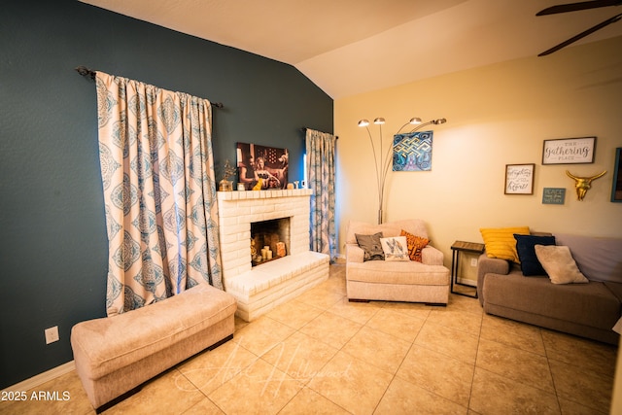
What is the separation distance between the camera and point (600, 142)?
2662mm

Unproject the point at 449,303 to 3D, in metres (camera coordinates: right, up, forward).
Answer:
(1.60, -1.11, 2.97)

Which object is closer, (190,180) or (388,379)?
(388,379)

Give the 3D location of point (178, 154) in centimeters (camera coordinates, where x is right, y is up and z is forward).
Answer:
(-124, 50, 240)

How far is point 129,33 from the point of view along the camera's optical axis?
85.4 inches

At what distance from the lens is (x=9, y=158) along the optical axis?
1721 millimetres

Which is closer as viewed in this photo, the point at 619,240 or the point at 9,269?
the point at 9,269

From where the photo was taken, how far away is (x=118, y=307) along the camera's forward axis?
6.79ft

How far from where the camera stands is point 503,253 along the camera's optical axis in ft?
9.24

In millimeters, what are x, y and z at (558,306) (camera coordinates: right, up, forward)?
(2232, -895, 2324)

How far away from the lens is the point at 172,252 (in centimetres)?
242

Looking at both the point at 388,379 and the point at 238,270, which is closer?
the point at 388,379

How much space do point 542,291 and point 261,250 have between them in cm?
302

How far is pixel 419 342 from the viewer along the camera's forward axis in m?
2.27

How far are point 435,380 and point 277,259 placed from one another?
215cm

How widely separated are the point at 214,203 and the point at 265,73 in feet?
5.87

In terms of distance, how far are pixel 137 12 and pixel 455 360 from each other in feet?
12.6

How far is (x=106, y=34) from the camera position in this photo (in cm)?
205

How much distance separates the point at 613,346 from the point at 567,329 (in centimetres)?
29

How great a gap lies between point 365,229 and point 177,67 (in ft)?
9.23

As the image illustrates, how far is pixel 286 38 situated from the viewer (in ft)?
9.16

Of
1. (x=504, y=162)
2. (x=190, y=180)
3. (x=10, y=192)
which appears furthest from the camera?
(x=504, y=162)

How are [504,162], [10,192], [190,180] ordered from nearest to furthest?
1. [10,192]
2. [190,180]
3. [504,162]
